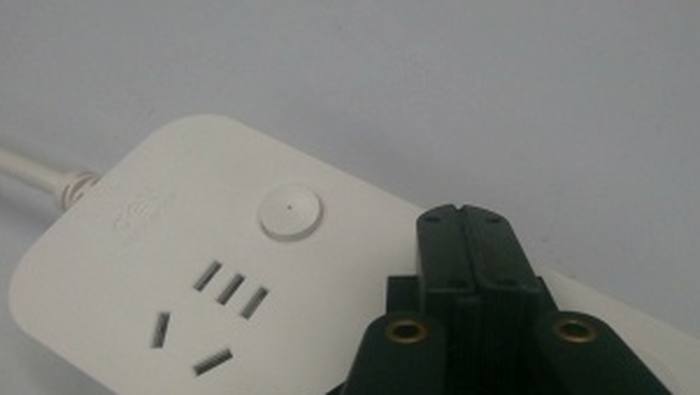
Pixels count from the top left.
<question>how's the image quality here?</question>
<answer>it's a bit dim and soft, with muted colours and some grain.</answer>
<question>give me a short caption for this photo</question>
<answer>dark gripper over a white power strip</answer>
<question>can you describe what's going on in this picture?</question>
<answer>a white power strip with a round button and slotted outlets lies on a plain pale grey surface, with its cable running off to the left. the dark jaws of a gripper reach in from the bottom right, over part of the strip.</answer>
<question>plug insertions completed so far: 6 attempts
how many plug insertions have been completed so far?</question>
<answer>6 attempts</answer>
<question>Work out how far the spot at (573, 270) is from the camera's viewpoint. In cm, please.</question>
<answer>13.9 cm</answer>
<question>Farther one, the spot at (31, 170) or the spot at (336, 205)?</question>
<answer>The spot at (31, 170)</answer>
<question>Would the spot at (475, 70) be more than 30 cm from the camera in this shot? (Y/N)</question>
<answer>N</answer>
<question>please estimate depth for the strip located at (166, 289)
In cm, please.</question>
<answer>10.8 cm</answer>
